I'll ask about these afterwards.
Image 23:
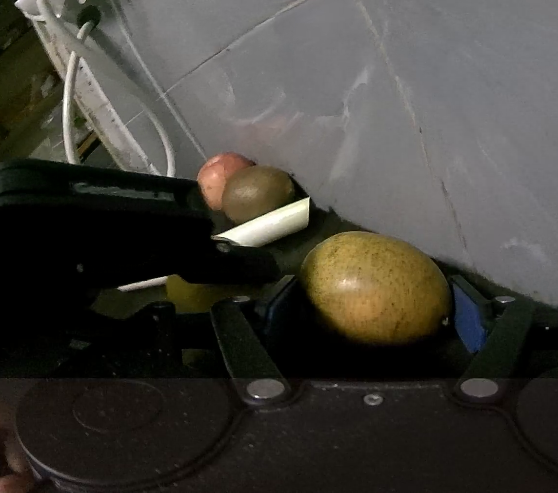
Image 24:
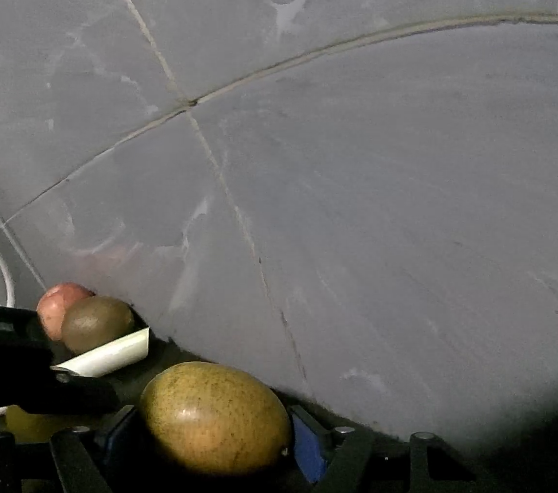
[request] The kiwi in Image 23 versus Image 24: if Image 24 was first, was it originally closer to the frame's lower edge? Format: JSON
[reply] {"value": "yes"}
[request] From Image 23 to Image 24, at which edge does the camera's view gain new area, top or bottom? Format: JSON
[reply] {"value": "top"}
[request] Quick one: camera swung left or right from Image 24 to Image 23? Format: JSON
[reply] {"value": "left"}
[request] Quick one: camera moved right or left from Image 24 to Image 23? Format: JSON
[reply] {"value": "left"}
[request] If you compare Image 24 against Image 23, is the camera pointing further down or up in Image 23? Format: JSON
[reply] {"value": "down"}
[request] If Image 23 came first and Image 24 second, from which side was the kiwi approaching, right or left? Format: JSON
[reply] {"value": "right"}
